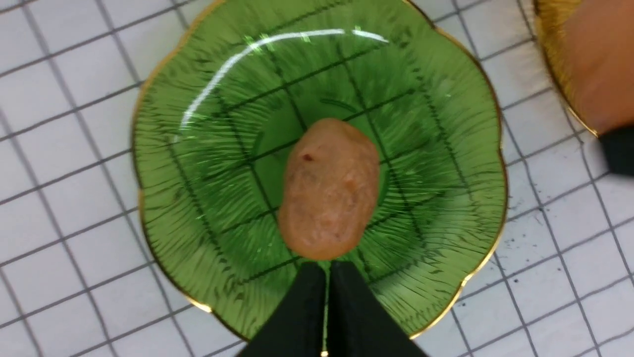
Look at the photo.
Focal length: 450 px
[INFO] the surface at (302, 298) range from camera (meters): 0.093
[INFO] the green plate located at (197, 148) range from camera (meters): 0.318
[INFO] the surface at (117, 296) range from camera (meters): 0.321
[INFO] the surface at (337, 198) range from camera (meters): 0.274
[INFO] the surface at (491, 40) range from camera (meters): 0.342
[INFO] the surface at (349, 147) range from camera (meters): 0.280
